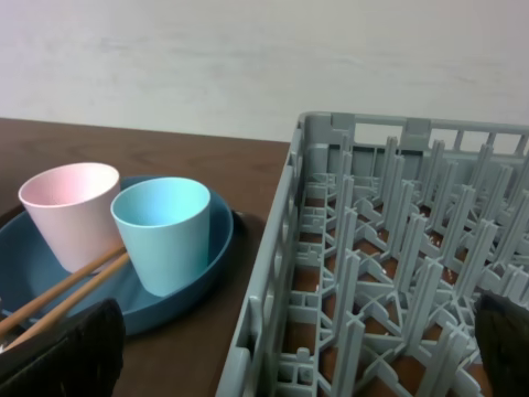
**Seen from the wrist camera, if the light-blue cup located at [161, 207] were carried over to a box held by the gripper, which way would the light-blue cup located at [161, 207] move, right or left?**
Right

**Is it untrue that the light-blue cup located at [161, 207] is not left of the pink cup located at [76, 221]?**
No

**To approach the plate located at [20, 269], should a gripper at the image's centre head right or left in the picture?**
Left

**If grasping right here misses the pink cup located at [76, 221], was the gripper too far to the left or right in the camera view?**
Right

